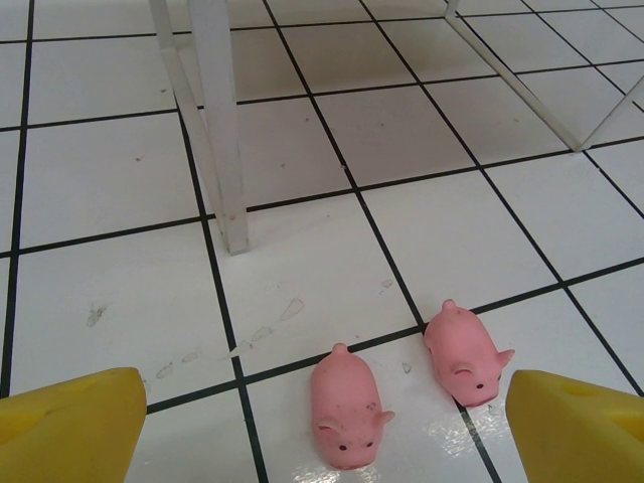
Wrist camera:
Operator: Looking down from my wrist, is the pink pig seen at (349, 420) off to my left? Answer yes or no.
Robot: no
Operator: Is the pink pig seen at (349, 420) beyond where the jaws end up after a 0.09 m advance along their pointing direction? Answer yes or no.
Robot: no
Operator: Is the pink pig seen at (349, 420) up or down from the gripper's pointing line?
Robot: down
